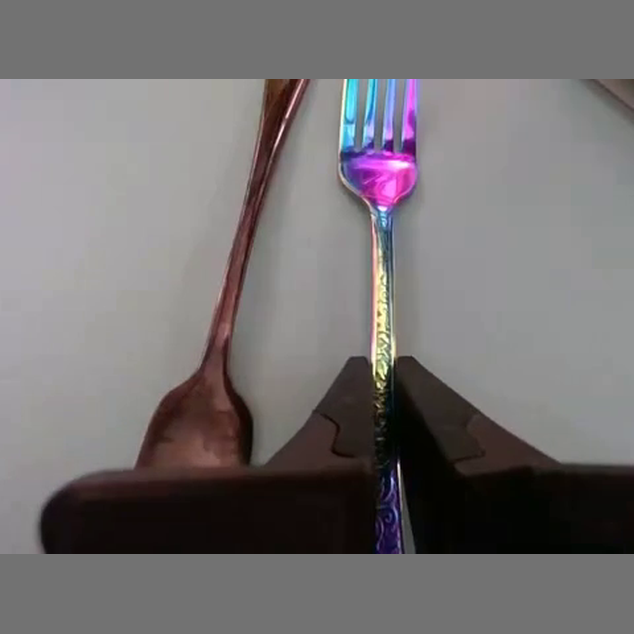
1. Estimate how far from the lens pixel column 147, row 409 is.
Pixel column 147, row 409 sits about 3.7 inches away.
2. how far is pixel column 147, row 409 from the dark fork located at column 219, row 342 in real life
My estimate is 0.8 inches.
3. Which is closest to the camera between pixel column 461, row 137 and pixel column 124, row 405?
Pixel column 124, row 405.
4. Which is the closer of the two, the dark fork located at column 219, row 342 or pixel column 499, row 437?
Pixel column 499, row 437 is nearer the lens.
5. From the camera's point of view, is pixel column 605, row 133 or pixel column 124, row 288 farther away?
Pixel column 605, row 133 is more distant.
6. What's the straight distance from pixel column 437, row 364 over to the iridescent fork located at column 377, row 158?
Close to 2.2 inches.
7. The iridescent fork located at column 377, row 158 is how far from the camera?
Approximately 4.5 inches.
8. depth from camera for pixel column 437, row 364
Close to 4.0 inches.
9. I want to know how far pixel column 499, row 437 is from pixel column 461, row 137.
About 3.7 inches.
